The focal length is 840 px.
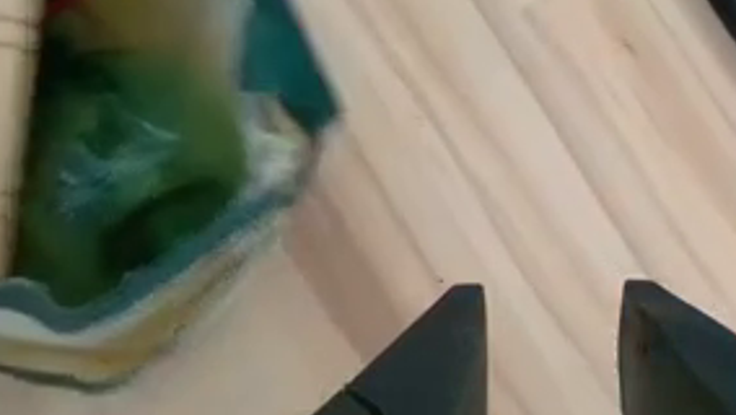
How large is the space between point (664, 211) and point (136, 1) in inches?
10.61

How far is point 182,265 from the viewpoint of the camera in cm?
22.9

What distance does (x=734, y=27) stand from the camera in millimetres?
447

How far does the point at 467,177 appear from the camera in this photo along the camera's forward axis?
40.0 cm

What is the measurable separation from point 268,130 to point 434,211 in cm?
17.1

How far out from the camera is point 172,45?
293mm

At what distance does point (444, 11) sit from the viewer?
42.0 centimetres

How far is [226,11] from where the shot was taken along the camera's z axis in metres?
0.248

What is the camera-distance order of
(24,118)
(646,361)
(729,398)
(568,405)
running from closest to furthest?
1. (729,398)
2. (646,361)
3. (24,118)
4. (568,405)

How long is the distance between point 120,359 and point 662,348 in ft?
0.635

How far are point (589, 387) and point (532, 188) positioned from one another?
0.099 m

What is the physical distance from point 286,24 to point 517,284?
0.631 ft

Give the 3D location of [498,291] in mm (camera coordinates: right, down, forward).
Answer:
(62, 39, 390)

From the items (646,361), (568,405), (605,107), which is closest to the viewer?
(646,361)

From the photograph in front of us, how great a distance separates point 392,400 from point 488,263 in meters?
0.325

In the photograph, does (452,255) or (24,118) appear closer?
(24,118)

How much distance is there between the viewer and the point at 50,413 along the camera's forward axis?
34.5cm

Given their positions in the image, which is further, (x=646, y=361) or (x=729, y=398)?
(x=646, y=361)

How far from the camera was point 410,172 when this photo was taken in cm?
39.6

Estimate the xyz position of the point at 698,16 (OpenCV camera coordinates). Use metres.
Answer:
(0.187, -0.108, 0.451)

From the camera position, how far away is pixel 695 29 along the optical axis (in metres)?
0.448

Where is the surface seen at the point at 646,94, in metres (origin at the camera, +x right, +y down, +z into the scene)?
(0.149, -0.060, 0.431)
